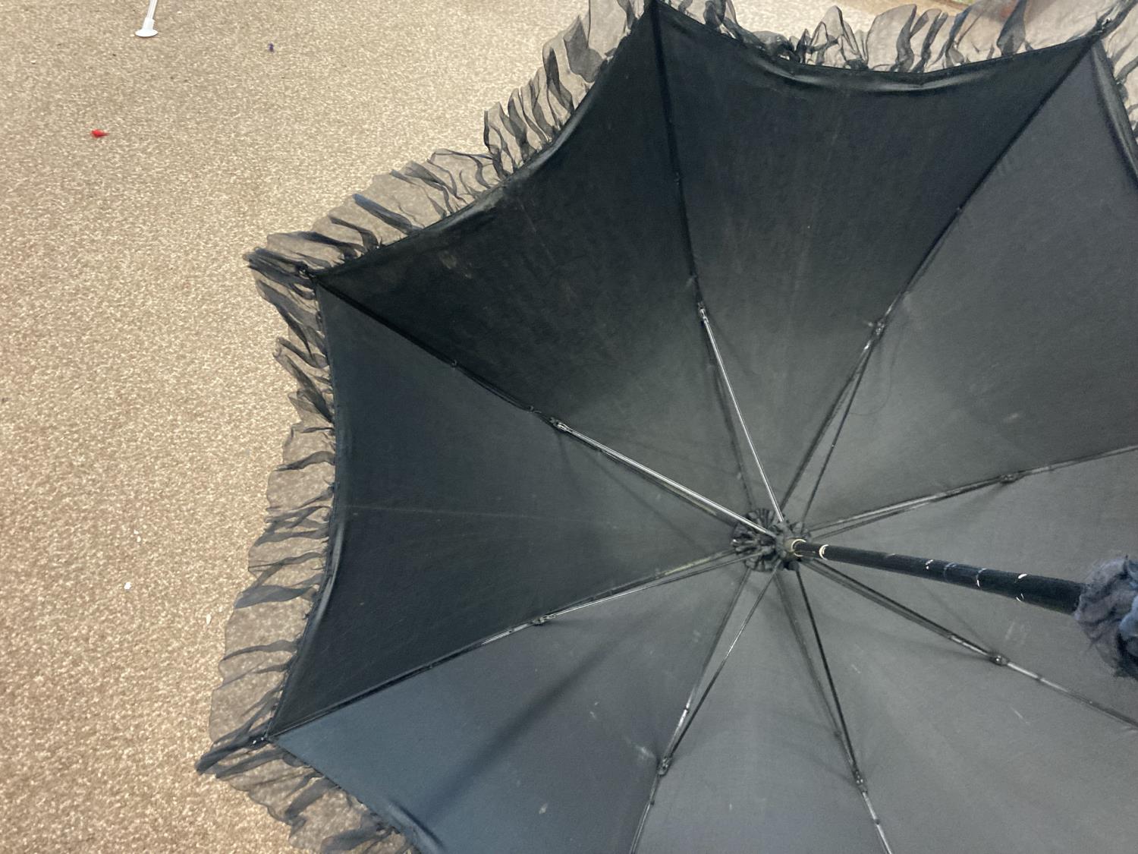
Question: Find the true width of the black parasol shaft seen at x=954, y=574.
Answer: 1.3 centimetres.

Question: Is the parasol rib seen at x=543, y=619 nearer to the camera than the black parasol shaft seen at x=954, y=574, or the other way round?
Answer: The black parasol shaft.

